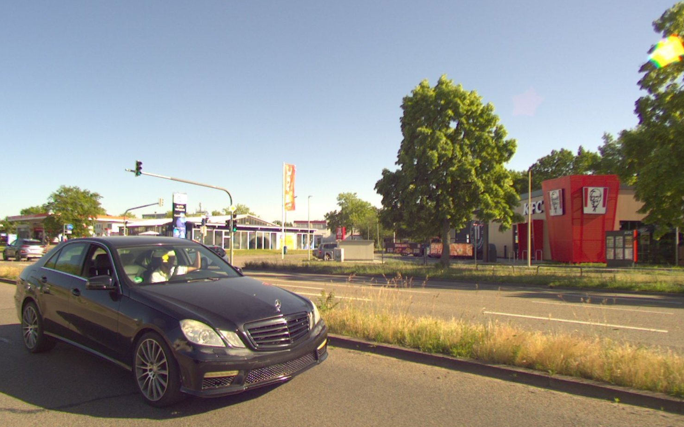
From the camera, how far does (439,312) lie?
1004 centimetres

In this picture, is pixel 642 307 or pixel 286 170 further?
pixel 286 170

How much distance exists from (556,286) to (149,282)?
17.8m

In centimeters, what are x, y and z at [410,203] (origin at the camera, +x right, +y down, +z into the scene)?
(377, -52, 2657)

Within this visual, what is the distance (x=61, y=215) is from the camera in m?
56.0

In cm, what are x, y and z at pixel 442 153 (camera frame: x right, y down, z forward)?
(540, -314, 2591)

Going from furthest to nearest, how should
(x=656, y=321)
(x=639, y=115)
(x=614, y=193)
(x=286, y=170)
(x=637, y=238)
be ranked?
(x=286, y=170)
(x=614, y=193)
(x=637, y=238)
(x=639, y=115)
(x=656, y=321)

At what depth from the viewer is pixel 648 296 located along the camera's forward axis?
16761 mm

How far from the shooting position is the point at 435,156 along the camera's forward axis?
25.6 meters

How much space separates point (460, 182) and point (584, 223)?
11743mm

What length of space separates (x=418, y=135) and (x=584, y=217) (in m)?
13.6

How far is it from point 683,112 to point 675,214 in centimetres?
473

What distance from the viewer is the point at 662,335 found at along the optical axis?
7.92 m

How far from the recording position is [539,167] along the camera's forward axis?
83.3 metres

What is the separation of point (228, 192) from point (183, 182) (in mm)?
3664

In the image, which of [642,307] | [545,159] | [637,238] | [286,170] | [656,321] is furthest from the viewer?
[545,159]

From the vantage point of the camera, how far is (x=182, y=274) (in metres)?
5.83

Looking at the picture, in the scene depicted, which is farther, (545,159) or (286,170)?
(545,159)

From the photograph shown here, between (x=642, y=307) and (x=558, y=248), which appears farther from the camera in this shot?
(x=558, y=248)

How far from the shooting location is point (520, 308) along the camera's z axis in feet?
36.8

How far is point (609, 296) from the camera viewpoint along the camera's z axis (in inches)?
637

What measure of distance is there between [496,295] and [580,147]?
71.7 m

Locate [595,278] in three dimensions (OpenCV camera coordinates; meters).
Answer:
(11.45, 2.89, 22.25)
